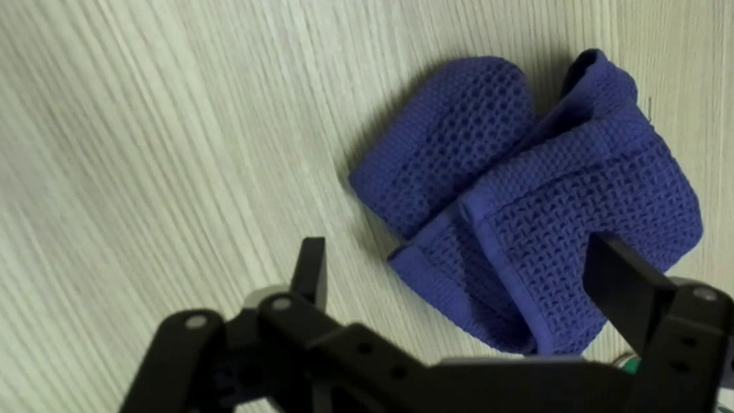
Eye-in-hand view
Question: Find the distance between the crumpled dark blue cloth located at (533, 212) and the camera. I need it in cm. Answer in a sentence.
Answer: The z-distance from the camera to the crumpled dark blue cloth located at (533, 212) is 20.4 cm.

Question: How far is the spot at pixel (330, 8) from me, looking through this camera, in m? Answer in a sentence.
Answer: The range from the camera to the spot at pixel (330, 8) is 0.194 m.

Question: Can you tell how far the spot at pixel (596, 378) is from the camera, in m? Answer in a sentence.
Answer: The camera is separated from the spot at pixel (596, 378) by 0.089 m.

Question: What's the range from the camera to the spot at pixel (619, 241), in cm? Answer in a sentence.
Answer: The depth of the spot at pixel (619, 241) is 14.6 cm.

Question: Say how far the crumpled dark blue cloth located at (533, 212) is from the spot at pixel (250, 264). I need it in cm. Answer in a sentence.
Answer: Going straight from the crumpled dark blue cloth located at (533, 212) to the spot at pixel (250, 264) covers 12.3 cm.

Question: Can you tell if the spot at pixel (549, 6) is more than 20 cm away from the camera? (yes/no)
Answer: Yes

